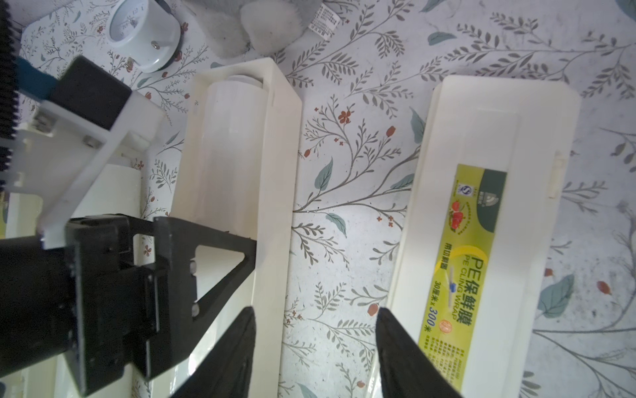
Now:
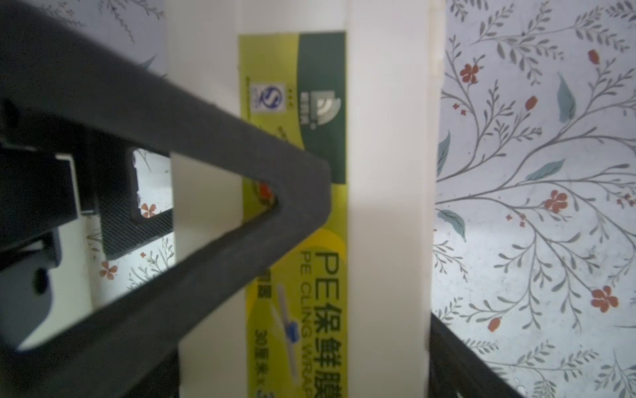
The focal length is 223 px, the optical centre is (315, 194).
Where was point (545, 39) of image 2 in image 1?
[397, 86]
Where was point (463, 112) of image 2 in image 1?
[341, 143]
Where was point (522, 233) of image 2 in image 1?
[391, 232]
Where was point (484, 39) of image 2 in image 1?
[353, 93]
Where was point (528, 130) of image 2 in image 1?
[390, 151]
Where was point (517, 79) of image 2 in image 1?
[379, 116]
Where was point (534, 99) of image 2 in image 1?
[392, 128]
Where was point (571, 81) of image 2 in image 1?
[421, 111]
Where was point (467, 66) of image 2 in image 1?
[343, 112]
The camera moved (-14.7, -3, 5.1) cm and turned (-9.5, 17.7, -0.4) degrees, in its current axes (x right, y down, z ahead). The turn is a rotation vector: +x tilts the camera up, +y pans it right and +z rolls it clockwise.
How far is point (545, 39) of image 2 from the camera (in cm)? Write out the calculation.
In image 1: (397, 86)
Lens distortion: small, but non-square pixels can throw off triangulation
Depth ≈ 15.5 cm
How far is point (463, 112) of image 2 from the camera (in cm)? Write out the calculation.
In image 1: (341, 143)
Lens distortion: small
Corrected for the turn = (341, 143) rotated by (9.5, -17.7, 0.4) degrees = (271, 101)
Shift in x = 271 - 463 = -192 px
Pixels from centre = 271 - 315 = -44 px
Depth = (focal length · move right - pixels from centre · move ahead) / shift = (223 · (-14.7) - (-44) · 5.1) / (-192) = (-3278.1 - (-224.4)) / (-192) = -3053.7 / (-192) = 15.9 cm
